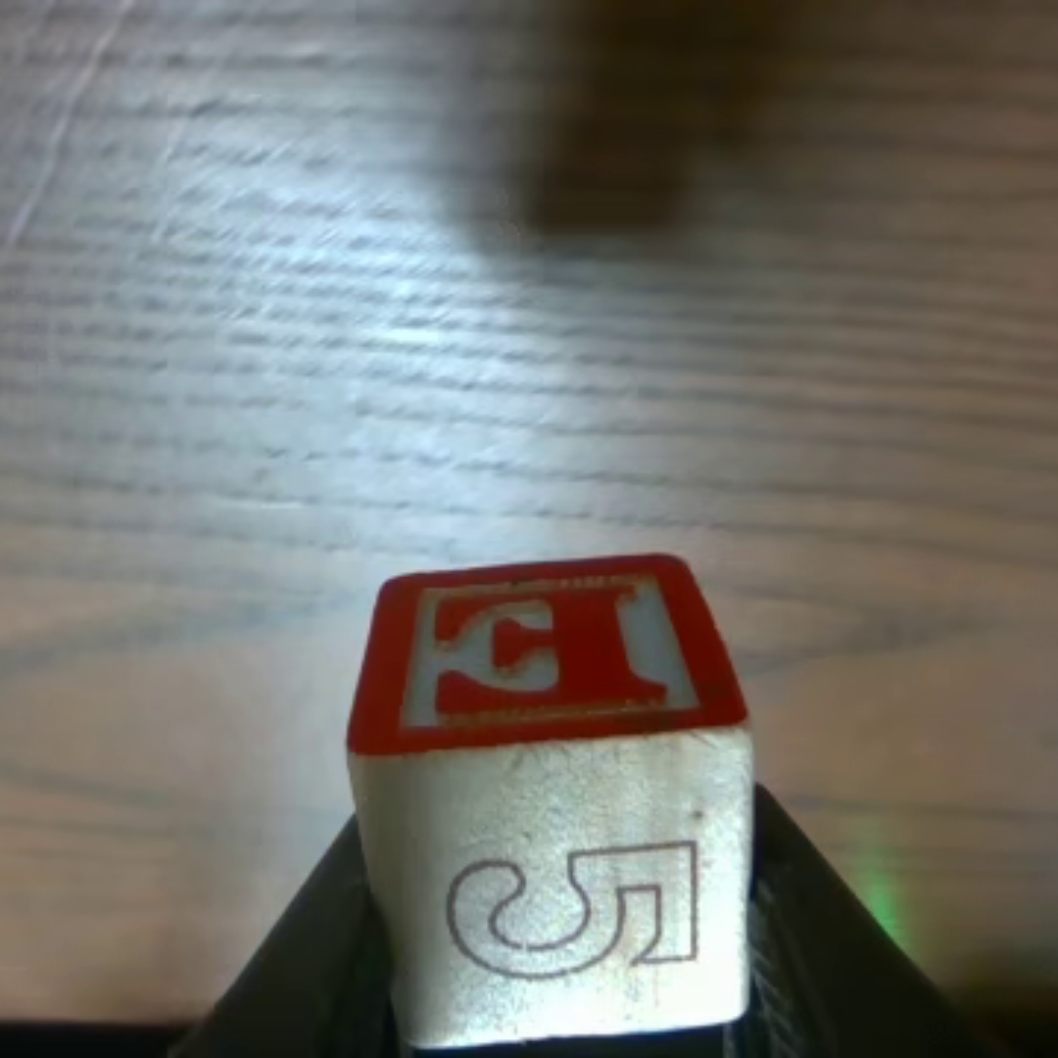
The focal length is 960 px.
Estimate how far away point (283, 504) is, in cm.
14.6
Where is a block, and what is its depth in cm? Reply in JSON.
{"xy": [548, 724], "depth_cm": 7.1}
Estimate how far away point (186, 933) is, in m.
0.250
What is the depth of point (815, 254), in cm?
11.8
